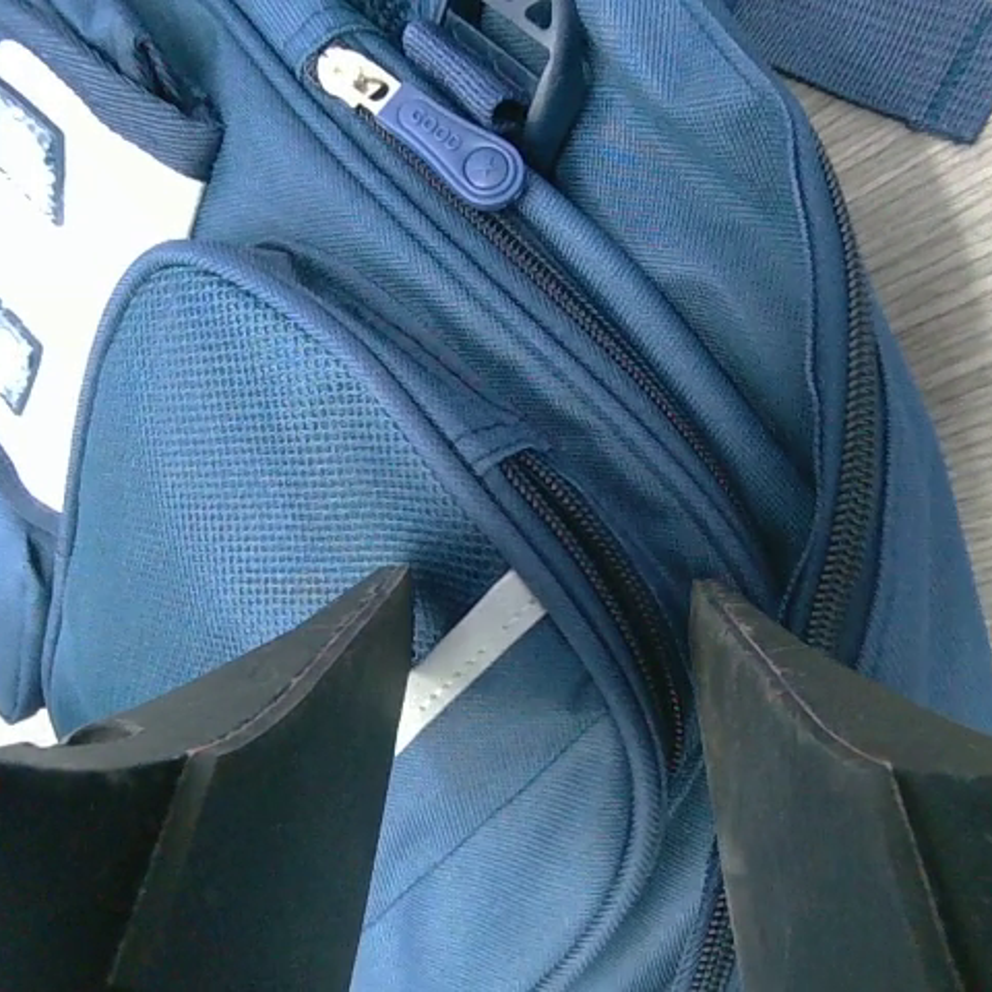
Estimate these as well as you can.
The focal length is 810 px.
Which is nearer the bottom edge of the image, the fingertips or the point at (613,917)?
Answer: The point at (613,917) is closer to the bottom edge than the fingertips.
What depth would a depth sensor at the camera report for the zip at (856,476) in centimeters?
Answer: Approximately 12.6 centimeters.
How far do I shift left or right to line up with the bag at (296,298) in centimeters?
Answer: Just about 4.2 centimeters to the left.
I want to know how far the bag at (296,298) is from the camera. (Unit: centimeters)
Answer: Roughly 13.4 centimeters from the viewpoint.
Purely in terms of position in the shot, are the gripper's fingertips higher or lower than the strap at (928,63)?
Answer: In the shot, the gripper's fingertips appear lower than the strap at (928,63).
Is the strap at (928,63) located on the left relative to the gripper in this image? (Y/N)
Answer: N
